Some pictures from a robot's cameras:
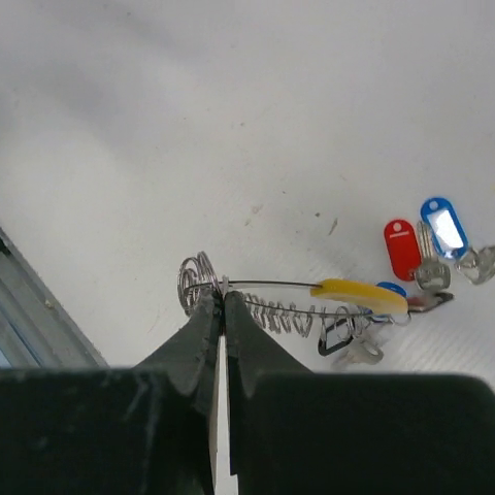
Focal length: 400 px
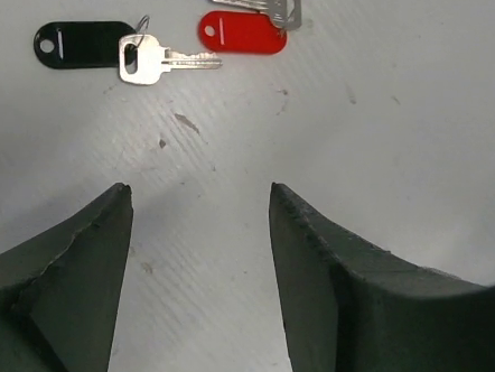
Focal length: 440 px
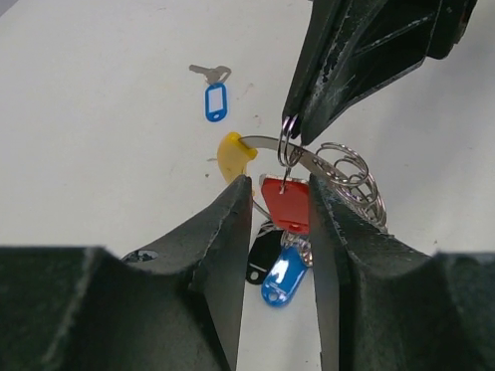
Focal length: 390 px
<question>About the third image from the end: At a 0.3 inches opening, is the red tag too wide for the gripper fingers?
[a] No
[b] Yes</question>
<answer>b</answer>
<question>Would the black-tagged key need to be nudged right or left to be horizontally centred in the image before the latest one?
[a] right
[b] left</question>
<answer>a</answer>
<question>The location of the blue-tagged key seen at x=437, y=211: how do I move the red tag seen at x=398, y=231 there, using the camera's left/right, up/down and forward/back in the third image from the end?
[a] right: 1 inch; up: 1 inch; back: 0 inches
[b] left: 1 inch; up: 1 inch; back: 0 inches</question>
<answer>a</answer>
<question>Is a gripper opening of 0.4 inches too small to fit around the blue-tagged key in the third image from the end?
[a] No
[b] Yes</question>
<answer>b</answer>
